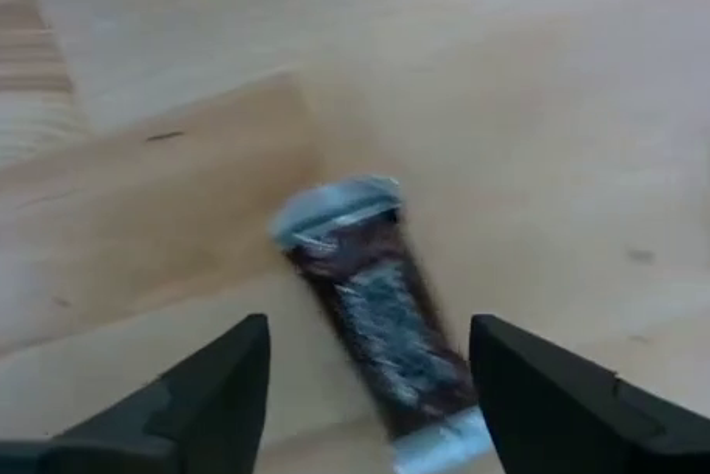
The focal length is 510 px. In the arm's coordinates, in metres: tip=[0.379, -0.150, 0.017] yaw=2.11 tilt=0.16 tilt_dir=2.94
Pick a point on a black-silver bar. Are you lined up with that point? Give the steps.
Black-silver bar: pixel (379, 324)
Where the gripper would land: (369, 328)
Error right in the picture: about 0.002 m
Error up in the picture: about 0.001 m
Picture right, in the arm's axes = (cos(yaw), sin(yaw)) = (cos(2.11), sin(2.11)) = (-0.513, 0.858)
Picture up, in the arm's axes = (-sin(yaw), cos(yaw)) = (-0.858, -0.513)
Move = error right * picture right + error up * picture up = 0.002 * (-0.513, 0.858) + 0.001 * (-0.858, -0.513) = (-0.002, 0.001) m
Goal = tip + move = (0.379, -0.150) + (-0.002, 0.001) = (0.377, -0.149) m
Distance to move = sqrt((-0.002)^2 + 0.001^2) = 0.002 m
Lined up (within 0.02 m)? 0.002 < 0.02, so yes
